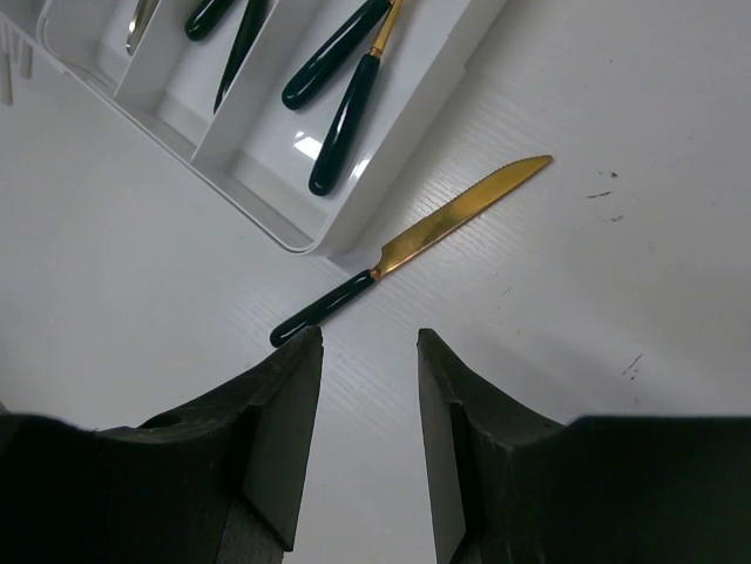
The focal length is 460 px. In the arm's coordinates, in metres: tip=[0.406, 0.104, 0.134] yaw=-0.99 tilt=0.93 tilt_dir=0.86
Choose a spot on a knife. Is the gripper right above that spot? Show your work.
Knife: at (488, 190)
Where the gripper would land: (450, 315)
Error right in the picture ≈ 0.021 m
Error up in the picture ≈ 0.067 m
Picture right, in the arm's axes = (cos(yaw), sin(yaw)) = (cos(-0.99), sin(-0.99)) = (0.549, -0.836)
Picture up, in the arm's axes = (-sin(yaw), cos(yaw)) = (0.836, 0.549)
Move = error right · picture right + error up · picture up = 0.021 · (0.549, -0.836) + 0.067 · (0.836, 0.549) = (0.068, 0.019) m
New position = tip + move = (0.406, 0.104) + (0.068, 0.019) = (0.474, 0.123) m
Distance to move = √(0.068² + 0.019²) = 0.071 m
Lined up (within 0.02 m)? 0.071 ≥ 0.02, so no
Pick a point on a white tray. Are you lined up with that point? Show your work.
White tray: at (254, 149)
Where the gripper would land: (450, 315)
Error right in the picture ≈ -0.127 m
Error up in the picture ≈ 0.104 m
Picture right, in the arm's axes = (cos(yaw), sin(yaw)) = (cos(-0.99), sin(-0.99)) = (0.549, -0.836)
Picture up, in the arm's axes = (-sin(yaw), cos(yaw)) = (0.836, 0.549)
Move = error right · picture right + error up · picture up = -0.127 · (0.549, -0.836) + 0.104 · (0.836, 0.549) = (0.017, 0.163) m
New position = tip + move = (0.406, 0.104) + (0.017, 0.163) = (0.423, 0.267) m
Distance to move = √(0.017² + 0.163²) = 0.164 m
Lined up (within 0.02 m)? 0.164 ≥ 0.02, so no
